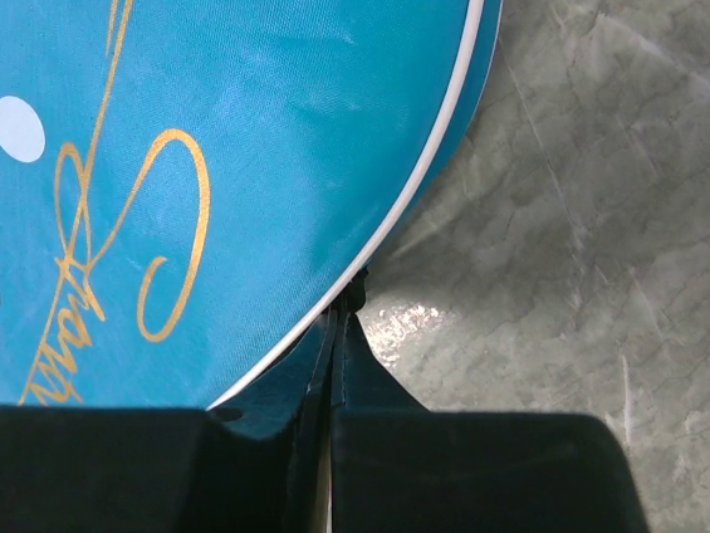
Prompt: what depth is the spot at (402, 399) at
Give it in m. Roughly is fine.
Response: 0.08

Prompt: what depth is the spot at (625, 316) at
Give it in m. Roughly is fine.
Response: 0.14

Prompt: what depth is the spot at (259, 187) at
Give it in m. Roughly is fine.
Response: 0.13

